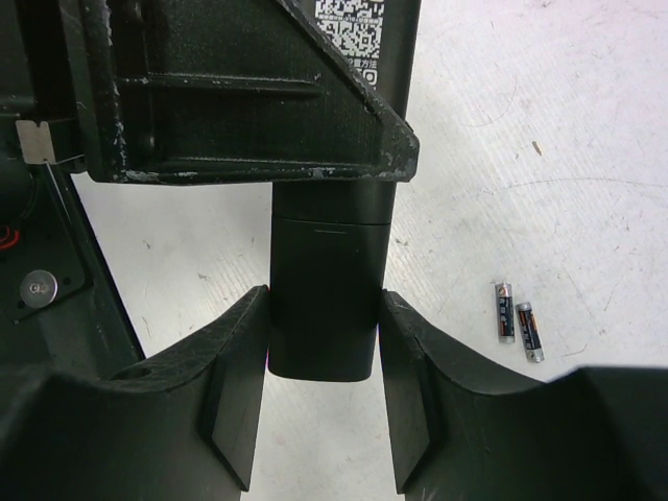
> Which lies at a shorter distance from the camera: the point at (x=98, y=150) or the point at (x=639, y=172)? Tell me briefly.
Closer: the point at (x=98, y=150)
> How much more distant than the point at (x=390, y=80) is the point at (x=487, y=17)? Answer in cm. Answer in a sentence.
The gap is 21.9 centimeters.
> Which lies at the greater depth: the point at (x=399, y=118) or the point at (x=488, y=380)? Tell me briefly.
Looks like the point at (x=399, y=118).
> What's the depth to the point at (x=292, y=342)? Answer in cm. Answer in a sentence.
It's about 14.6 centimeters away.
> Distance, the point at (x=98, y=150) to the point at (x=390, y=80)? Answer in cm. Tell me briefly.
About 7.9 centimeters.
